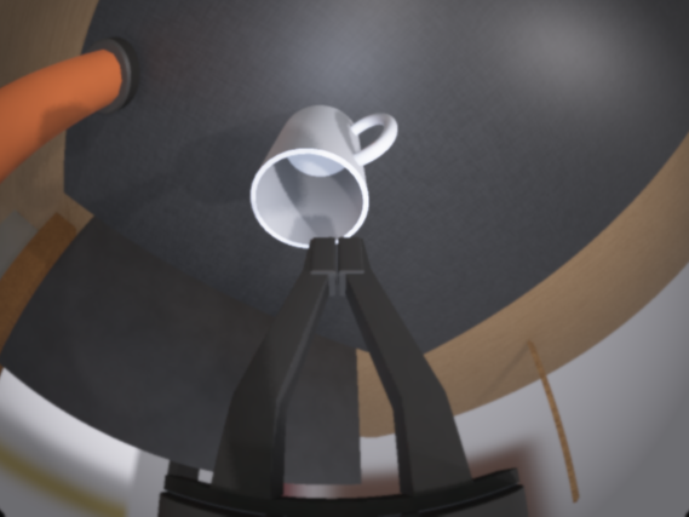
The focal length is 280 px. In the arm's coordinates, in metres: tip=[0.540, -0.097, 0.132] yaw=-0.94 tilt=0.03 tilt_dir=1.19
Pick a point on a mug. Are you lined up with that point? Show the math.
Mug: at (314, 181)
Going straight down, the gripper lands at: (338, 133)
Offset right in the picture ~ -0.025 m
Offset up in the picture ~ -0.048 m
Picture right, in the arm's axes = (cos(yaw), sin(yaw)) = (cos(-0.94), sin(-0.94)) = (0.590, -0.808)
Picture up, in the arm's axes = (-sin(yaw), cos(yaw)) = (0.808, 0.590)
Move = offset right * picture right + offset up * picture up = -0.025 * (0.590, -0.808) + (-0.048) * (0.808, 0.590) = (-0.054, -0.008) m
Goal = tip + move = (0.540, -0.097) + (-0.054, -0.008) = (0.486, -0.105) m
Distance to move = sqrt((-0.054)**2 + (-0.008)**2) = 0.055 m
Lined up (within 0.02 m)? 0.055 >= 0.02, so no
